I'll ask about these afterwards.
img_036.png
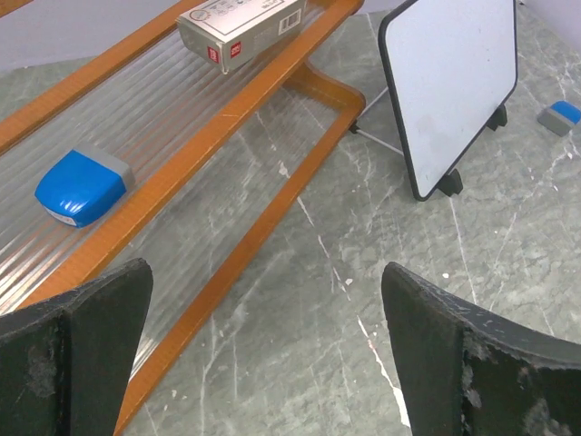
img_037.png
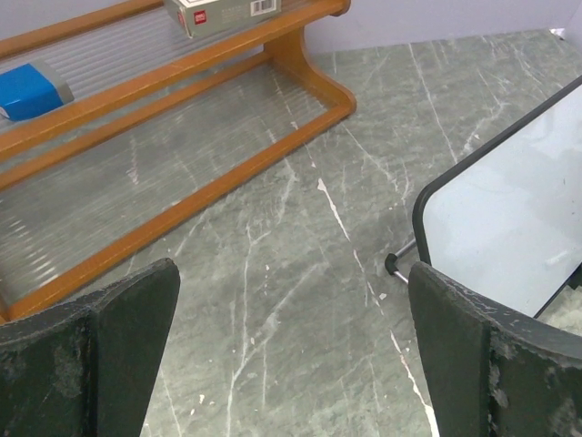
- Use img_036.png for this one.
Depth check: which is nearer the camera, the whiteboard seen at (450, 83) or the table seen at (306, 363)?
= table
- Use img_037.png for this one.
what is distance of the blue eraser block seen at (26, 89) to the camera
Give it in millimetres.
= 322
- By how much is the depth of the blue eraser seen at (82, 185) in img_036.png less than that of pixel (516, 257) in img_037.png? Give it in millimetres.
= 85
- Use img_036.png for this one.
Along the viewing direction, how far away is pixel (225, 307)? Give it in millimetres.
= 395
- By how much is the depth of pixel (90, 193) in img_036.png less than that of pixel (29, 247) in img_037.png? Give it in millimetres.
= 186
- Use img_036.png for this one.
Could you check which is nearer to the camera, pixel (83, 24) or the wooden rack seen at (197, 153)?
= wooden rack seen at (197, 153)
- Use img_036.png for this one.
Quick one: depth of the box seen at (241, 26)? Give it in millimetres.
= 333
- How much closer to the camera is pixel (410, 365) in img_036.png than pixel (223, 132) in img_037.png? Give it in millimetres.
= 434
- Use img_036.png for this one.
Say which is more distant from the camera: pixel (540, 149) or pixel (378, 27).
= pixel (378, 27)
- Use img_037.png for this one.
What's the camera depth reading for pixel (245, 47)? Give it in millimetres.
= 411
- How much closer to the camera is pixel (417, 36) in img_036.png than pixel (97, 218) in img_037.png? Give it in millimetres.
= 74
